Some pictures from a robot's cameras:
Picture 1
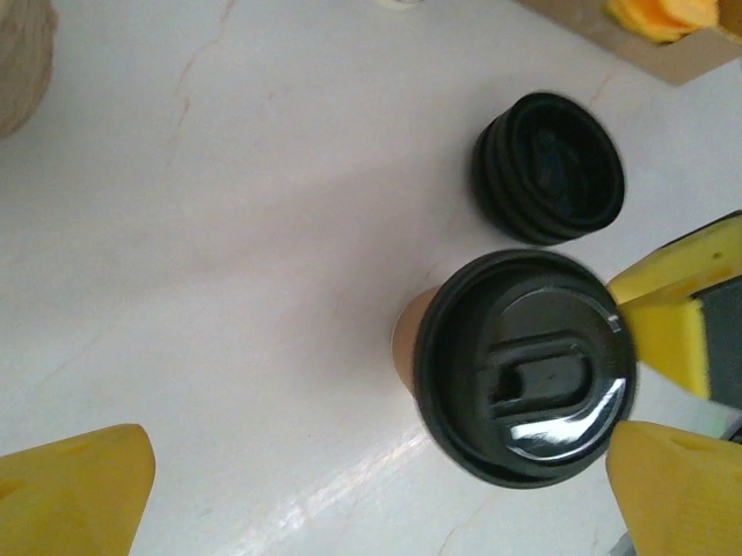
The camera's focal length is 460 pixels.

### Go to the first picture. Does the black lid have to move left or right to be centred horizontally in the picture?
left

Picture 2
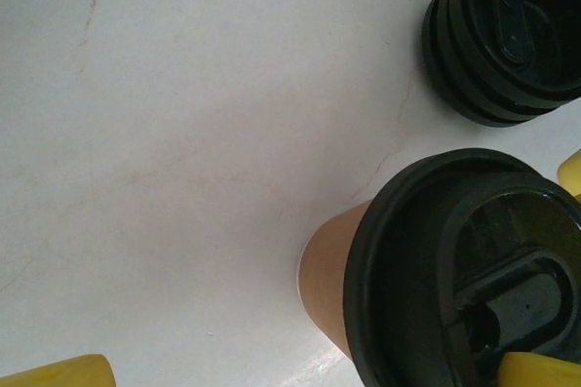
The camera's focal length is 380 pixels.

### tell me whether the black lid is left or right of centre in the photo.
right

